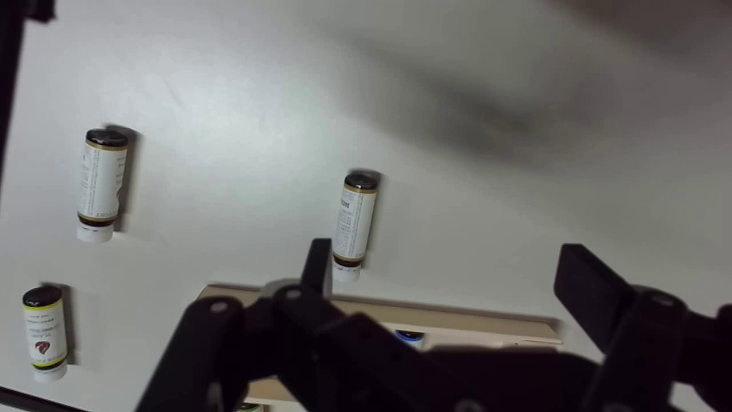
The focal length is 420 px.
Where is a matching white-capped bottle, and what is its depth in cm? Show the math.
Pixel: (102, 183)
Endpoints: (94, 242), (108, 129)
Size in the image = sqrt((108 - 94)^2 + (242 - 129)^2) = 114 px
True size ≈ 8.0 cm
Depth = focal length * true size / size in the image = 420 * 8.0 / 114 = 29.5 cm
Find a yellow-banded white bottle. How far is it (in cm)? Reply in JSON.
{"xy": [44, 335], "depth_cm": 32.0}
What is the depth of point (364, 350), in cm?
8.6
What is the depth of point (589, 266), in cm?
13.9
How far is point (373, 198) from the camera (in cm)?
29.1
